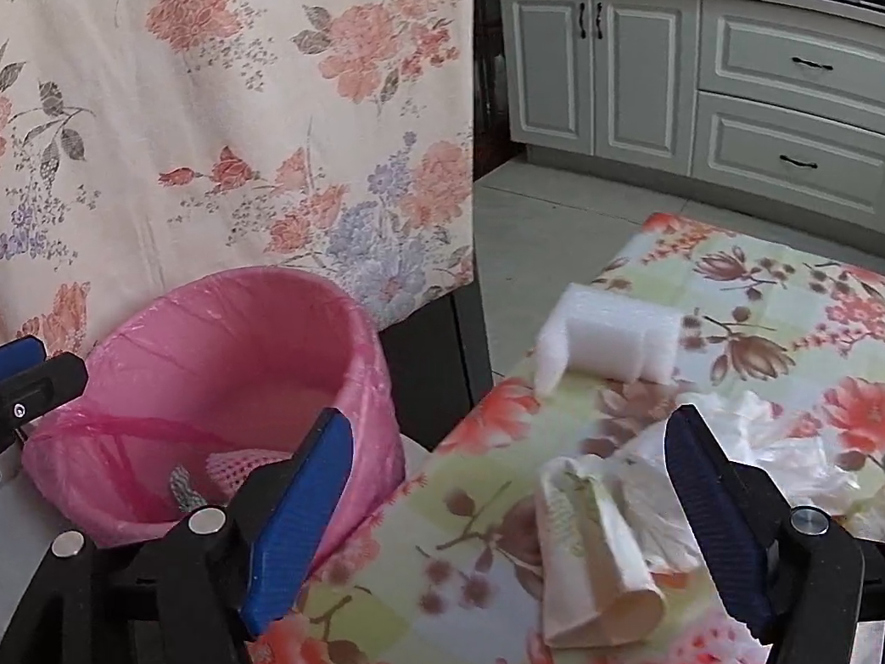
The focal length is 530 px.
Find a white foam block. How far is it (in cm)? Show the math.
Position in the image: (612, 334)
Edge pixels: (538, 337), (675, 355)
Size in the image = √((675 − 538)² + (355 − 337)²) = 138 px
Real size ≈ 9.3 cm
Distance = focal length × real size ÷ size in the image = 530 × 9.3 ÷ 138 = 35.7 cm
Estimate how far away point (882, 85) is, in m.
1.16
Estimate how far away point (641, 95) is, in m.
1.67
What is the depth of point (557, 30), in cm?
169.8
